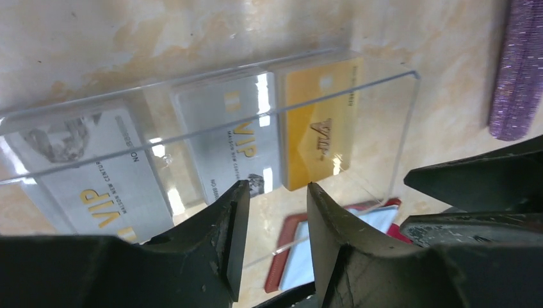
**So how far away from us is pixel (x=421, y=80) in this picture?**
0.240 m, roughly.

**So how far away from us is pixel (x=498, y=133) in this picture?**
0.318 m, roughly.

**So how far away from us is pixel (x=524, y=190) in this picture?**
0.162 m, roughly.

